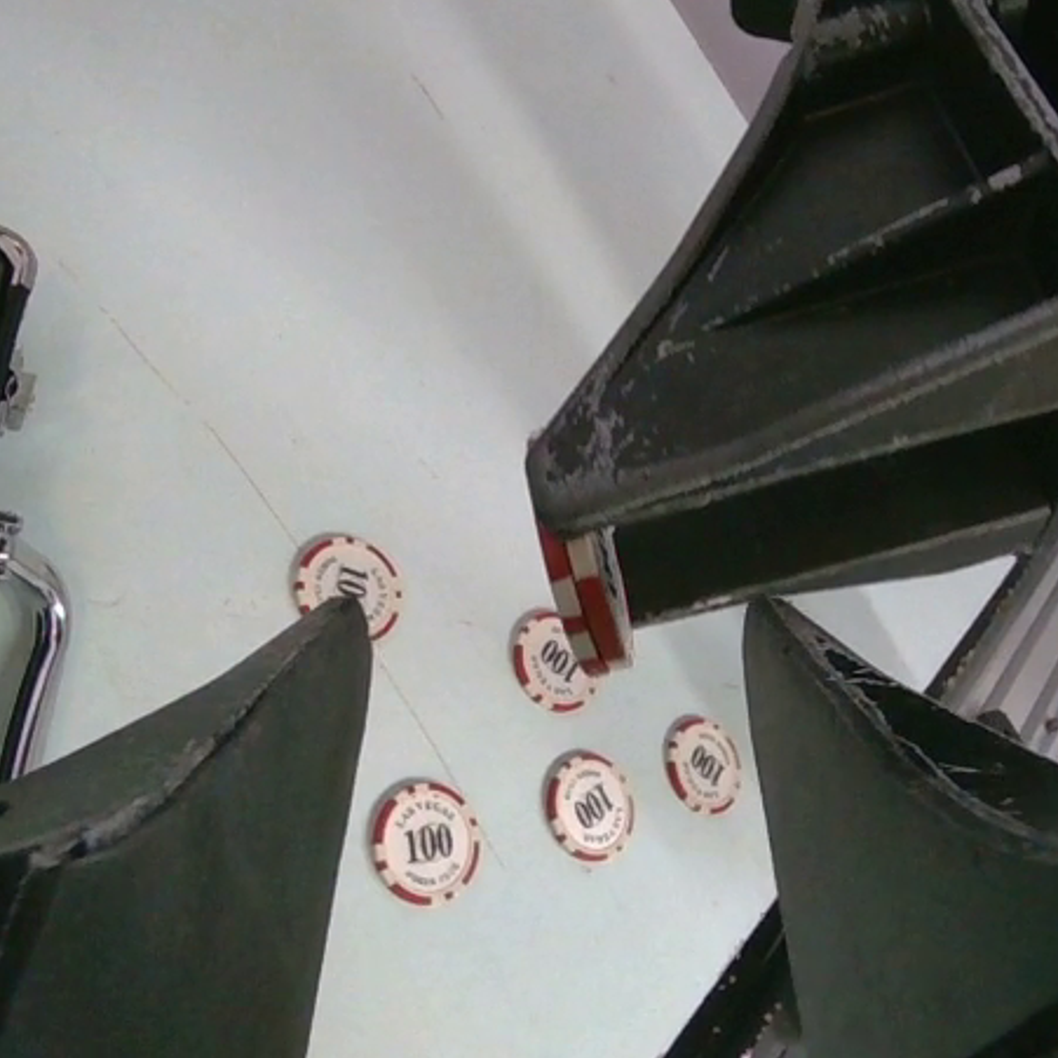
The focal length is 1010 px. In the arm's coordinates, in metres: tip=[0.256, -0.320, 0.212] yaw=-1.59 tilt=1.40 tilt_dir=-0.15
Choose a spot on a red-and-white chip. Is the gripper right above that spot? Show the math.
Red-and-white chip: at (425, 838)
Where the gripper would land: (544, 622)
Gap right in the picture ≈ 0.091 m (as if seen from straight overhead; perspective puts the point's pixel left of the landing spot)
Gap up in the picture ≈ 0.002 m
Picture right, in the arm's axes = (cos(yaw), sin(yaw)) = (cos(-1.59), sin(-1.59)) = (-0.019, -1.000)
Picture up, in the arm's axes = (-sin(yaw), cos(yaw)) = (1.000, -0.019)
Move = gap right × picture right + gap up × picture up = 0.091 × (-0.019, -1.000) + 0.002 × (1.000, -0.019) = (0.000, -0.091) m
Target = tip + move = (0.256, -0.320) + (0.000, -0.091) = (0.256, -0.411) m
Length of the move = √(0.000² + (-0.091)²) = 0.091 m
Lined up (within 0.02 m)? 0.091 ≥ 0.02, so no
